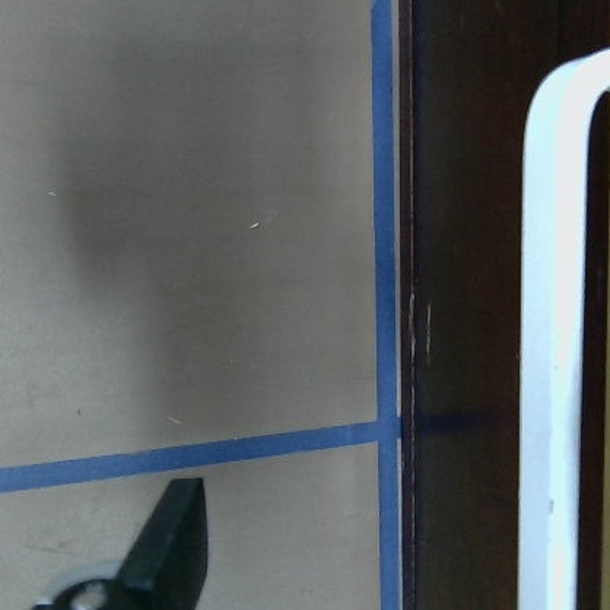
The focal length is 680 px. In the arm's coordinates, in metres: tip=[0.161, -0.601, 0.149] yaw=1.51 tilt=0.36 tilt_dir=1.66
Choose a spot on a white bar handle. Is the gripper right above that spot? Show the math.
White bar handle: pixel (555, 337)
Where the gripper would land: (266, 315)
Gap right in the image ≈ 0.029 m
Gap up in the image ≈ 0.026 m (measured in the arm's xy plane; from this camera angle, the point appears below the landing spot)
Image right, in the arm's axes = (cos(yaw), sin(yaw)) = (cos(1.51), sin(1.51)) = (0.061, 0.998)
Image up, in the arm's axes = (-sin(yaw), cos(yaw)) = (-0.998, 0.061)
Move = gap right · image right + gap up · image up = 0.029 · (0.061, 0.998) + 0.026 · (-0.998, 0.061) = (-0.024, 0.031) m
Target = tip + move = (0.161, -0.601) + (-0.024, 0.031) = (0.137, -0.570) m
Length of the move = √((-0.024)² + 0.031²) = 0.039 m
Lined up (within 0.02 m)? 0.039 ≥ 0.02, so no
